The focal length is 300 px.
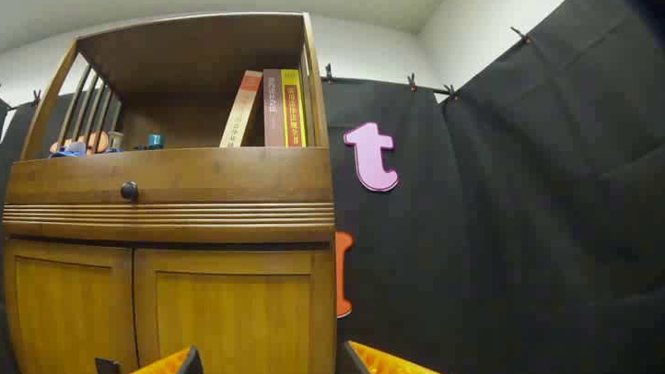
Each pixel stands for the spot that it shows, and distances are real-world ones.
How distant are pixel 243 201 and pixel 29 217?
1.174 feet

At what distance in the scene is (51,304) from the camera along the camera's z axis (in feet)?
0.83

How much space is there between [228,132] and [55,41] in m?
2.32

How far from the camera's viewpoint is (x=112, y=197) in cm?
32.7

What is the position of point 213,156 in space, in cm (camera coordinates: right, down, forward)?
(-16.5, -5.2, 38.9)

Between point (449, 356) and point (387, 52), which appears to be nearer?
point (449, 356)

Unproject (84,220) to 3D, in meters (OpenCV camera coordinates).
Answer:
(-0.343, 0.048, 0.302)

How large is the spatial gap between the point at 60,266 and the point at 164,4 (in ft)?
7.49

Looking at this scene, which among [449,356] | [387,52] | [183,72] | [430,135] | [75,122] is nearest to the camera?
[75,122]

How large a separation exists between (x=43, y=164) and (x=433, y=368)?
1.29 meters

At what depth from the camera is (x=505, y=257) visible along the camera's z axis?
872mm

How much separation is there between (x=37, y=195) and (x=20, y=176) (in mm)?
64

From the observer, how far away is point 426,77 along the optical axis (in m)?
1.93

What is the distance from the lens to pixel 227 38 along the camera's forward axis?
0.62m

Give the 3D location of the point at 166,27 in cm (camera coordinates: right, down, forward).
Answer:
(-37.2, -46.8, 54.5)

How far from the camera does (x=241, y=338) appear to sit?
0.33m

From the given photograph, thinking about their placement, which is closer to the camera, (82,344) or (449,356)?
(82,344)

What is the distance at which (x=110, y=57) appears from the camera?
57.4cm

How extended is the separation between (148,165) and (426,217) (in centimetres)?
91.6

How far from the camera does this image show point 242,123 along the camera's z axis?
0.60 m

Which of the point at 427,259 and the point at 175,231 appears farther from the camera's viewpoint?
the point at 427,259

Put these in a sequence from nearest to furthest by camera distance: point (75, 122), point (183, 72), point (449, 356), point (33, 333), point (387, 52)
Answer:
point (33, 333) → point (75, 122) → point (183, 72) → point (449, 356) → point (387, 52)

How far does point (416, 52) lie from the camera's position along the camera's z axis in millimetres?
2035
